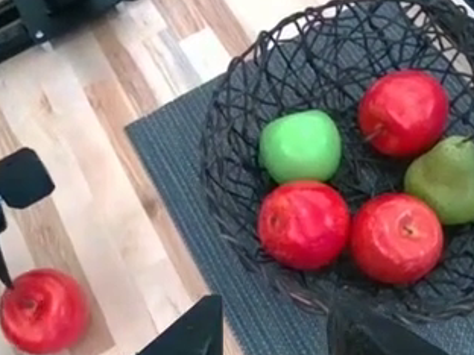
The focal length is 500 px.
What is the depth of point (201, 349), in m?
0.078
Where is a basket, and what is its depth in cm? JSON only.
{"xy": [312, 62], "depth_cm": 51.8}
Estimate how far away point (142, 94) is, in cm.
60.3
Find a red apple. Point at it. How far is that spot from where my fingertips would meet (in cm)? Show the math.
Where the fingertips would meet: at (277, 315), depth ≈ 10.9 cm
Red apple: at (397, 229), depth ≈ 42.4 cm
Forward = object depth − fingertip depth = 42.4 − 10.9 = 31.5 cm
Right of the fingertips ≈ 13.3 cm
Down from the fingertips ≈ -2.0 cm
Straight-line distance = √(forward² + right² + down²) = √(31.5² + 13.3² + (-2.0)²) = 34.3 cm
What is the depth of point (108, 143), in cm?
58.6
